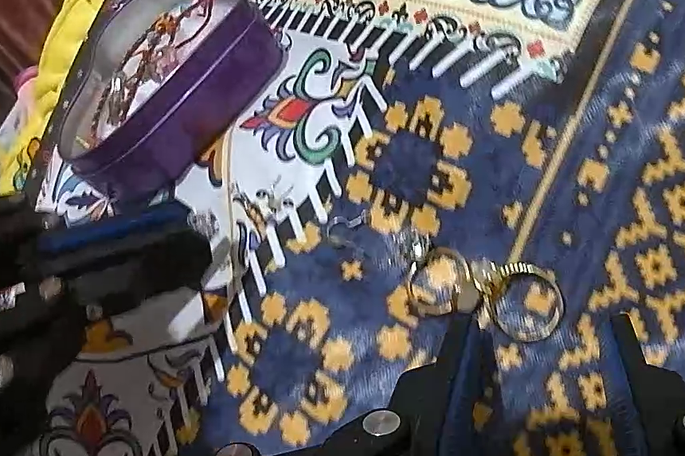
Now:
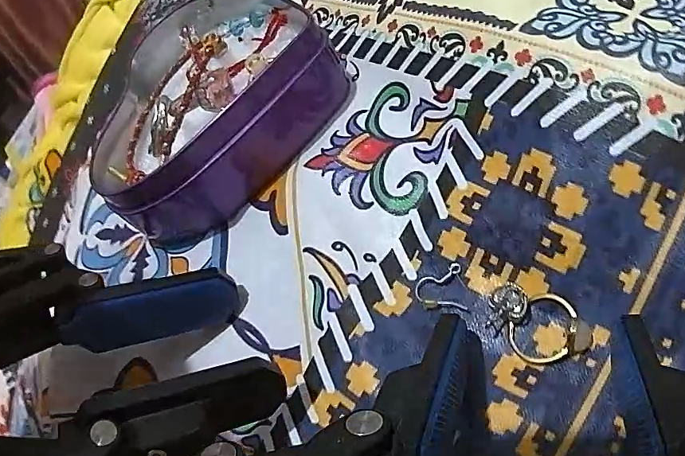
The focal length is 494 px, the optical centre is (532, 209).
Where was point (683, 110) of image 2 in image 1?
[561, 52]
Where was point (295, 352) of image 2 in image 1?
[222, 291]
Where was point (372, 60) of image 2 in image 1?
[302, 30]
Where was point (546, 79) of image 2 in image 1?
[438, 34]
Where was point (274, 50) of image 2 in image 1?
[211, 25]
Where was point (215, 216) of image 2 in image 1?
[164, 176]
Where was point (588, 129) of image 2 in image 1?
[473, 75]
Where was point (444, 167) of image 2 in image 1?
[355, 120]
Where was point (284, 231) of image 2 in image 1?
[219, 184]
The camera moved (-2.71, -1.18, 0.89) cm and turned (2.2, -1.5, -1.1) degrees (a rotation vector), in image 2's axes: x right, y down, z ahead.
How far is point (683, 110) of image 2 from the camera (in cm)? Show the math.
Match in image 1: (561, 52)
Lens distortion: too large to triangulate
Depth by eye ~ 12.3 cm
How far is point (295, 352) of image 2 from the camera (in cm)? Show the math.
Match in image 1: (222, 291)
Lens distortion: too large to triangulate
Depth by eye ~ 12.4 cm
